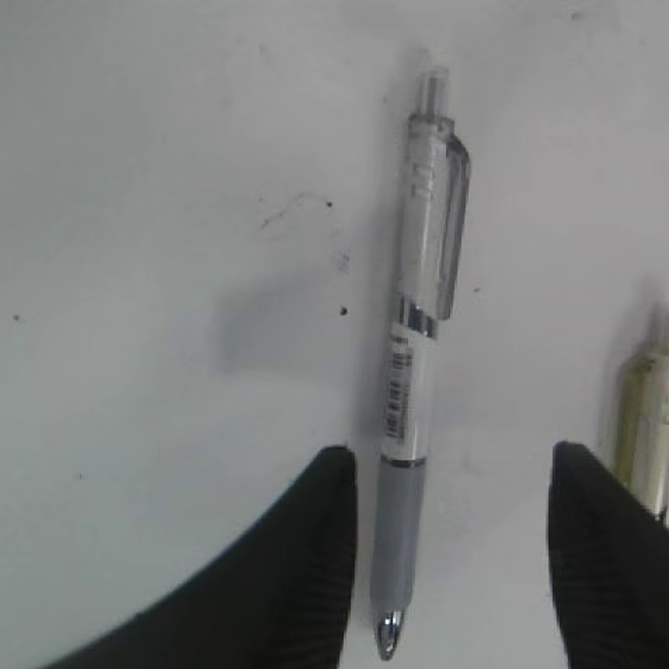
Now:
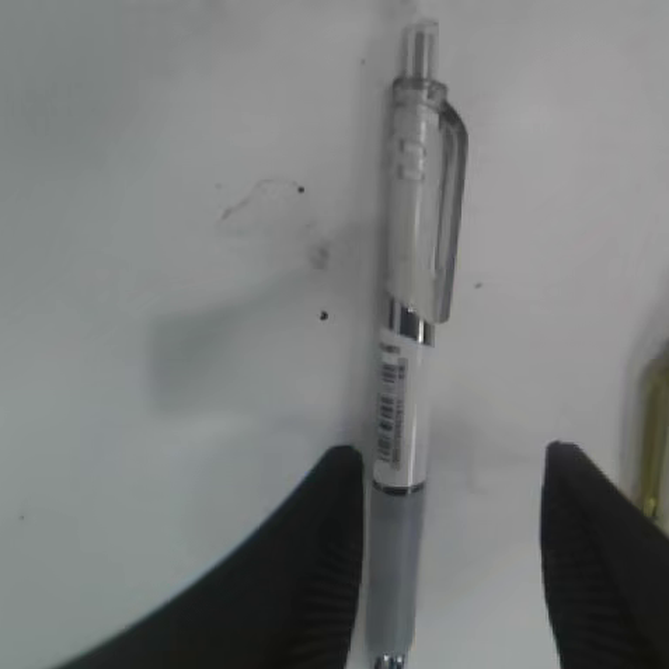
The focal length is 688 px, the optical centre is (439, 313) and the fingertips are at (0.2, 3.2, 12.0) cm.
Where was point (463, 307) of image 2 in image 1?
[464, 307]
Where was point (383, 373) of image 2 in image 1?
[393, 361]
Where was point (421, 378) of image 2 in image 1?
[425, 366]
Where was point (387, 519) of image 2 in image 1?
[392, 490]
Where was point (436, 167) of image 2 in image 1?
[443, 188]
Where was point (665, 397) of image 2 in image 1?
[637, 392]
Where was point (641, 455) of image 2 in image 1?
[616, 443]
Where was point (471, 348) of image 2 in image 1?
[470, 343]
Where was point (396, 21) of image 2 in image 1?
[414, 68]
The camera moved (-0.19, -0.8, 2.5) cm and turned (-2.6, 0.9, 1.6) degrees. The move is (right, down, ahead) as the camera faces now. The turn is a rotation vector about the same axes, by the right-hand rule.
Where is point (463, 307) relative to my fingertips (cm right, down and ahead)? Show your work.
In image 1: (464, 307)
Lens distortion: small
Without the rotation = (464, 307) rotated by (2.6, -0.9, -1.6) degrees = (453, 275)
Disparity in y = 275 - 307 = -32 px
Pixels from centre = 275 - 313 = -38 px
Depth = (focal length * move down - pixels from centre * move ahead) / disparity = (688 * (-0.8) - (-38) * 2.5) / (-32) = (-550.4 - (-95)) / (-32) = -455.4 / (-32) = 14.2 cm
Right of the camera = (x - centre x) * depth / focal length = (463 - 439) * 14.2 / 688 = 0.5 cm
Down from the camera = (y - centre y) * depth / focal length = (307 - 313) * 14.2 / 688 = -0.1 cm
Offset = (right, down, depth) - fingertips = (0.5, -0.1, 14.2) - (0.2, 3.2, 12.0) = (0.3, -3.3, 2.2) cm
Between the fingers? no
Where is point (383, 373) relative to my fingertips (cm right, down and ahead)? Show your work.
In image 1: (393, 361)
Lens distortion: small
Without the rotation = (393, 361) rotated by (2.6, -0.9, -1.6) degrees = (383, 331)
Disparity in y = 331 - 373 = -42 px
Pixels from centre = 331 - 313 = 18 px
Depth = (focal length * move down - pixels from centre * move ahead) / disparity = (688 * (-0.8) - 18 * 2.5) / (-42) = (-550.4 - 45) / (-42) = -595.4 / (-42) = 14.2 cm
Right of the camera = (x - centre x) * depth / focal length = (383 - 439) * 14.2 / 688 = -1.2 cm
Down from the camera = (y - centre y) * depth / focal length = (373 - 313) * 14.2 / 688 = 1.2 cm
Offset = (right, down, depth) - fingertips = (-1.2, 1.2, 14.2) - (0.2, 3.2, 12.0) = (-1.4, -2.0, 2.2) cm
Between the fingers? no
